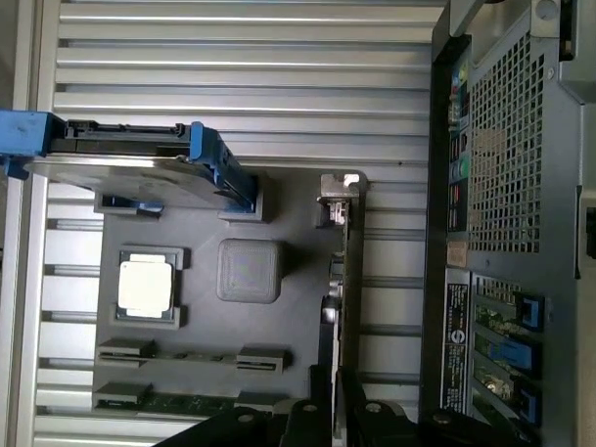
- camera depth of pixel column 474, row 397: 28.0 cm.
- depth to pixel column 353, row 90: 32.9 cm.
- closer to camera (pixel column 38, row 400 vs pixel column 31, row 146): Pixel column 31, row 146.
